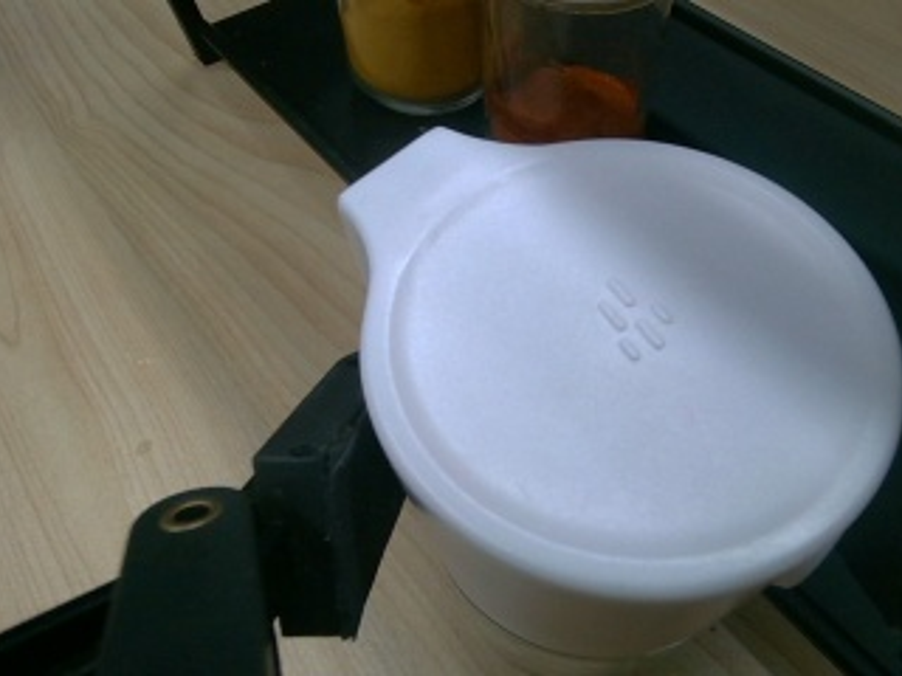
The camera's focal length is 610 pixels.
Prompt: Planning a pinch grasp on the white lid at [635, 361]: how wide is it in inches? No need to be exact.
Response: 2 inches

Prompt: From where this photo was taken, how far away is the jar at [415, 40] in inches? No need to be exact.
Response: 9 inches

